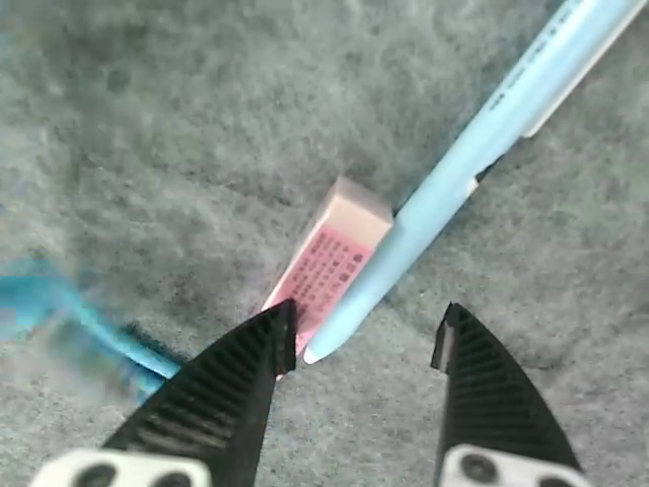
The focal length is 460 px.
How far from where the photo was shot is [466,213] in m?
0.119

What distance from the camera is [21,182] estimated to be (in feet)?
0.388

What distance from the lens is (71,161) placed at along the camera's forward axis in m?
0.115

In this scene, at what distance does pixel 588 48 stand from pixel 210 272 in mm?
108

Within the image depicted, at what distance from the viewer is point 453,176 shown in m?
0.110

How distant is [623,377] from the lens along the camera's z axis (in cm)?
14.7

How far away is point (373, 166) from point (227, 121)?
0.037 meters

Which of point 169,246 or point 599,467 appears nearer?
point 169,246

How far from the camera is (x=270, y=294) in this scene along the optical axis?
0.399 ft

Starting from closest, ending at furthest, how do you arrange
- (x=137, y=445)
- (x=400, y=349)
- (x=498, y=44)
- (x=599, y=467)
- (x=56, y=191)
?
1. (x=137, y=445)
2. (x=498, y=44)
3. (x=56, y=191)
4. (x=400, y=349)
5. (x=599, y=467)

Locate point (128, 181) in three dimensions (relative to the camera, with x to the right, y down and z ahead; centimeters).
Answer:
(-5.3, -1.6, 11.7)

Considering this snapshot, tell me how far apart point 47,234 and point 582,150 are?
0.463 feet

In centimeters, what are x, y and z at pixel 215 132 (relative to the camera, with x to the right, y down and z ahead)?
(-2.9, -2.7, 11.0)

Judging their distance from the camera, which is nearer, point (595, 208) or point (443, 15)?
point (443, 15)

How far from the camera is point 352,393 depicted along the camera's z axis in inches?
6.07

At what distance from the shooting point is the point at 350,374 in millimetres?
150

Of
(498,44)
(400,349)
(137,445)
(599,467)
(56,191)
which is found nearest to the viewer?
(137,445)

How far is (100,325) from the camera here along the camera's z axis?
0.471 feet

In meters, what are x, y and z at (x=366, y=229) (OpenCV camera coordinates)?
(0.007, -0.003, 0.107)

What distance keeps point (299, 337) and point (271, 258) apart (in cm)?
2.3

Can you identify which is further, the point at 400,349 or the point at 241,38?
the point at 400,349

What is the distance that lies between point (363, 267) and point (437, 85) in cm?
4.8

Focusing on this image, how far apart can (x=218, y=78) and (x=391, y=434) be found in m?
0.130
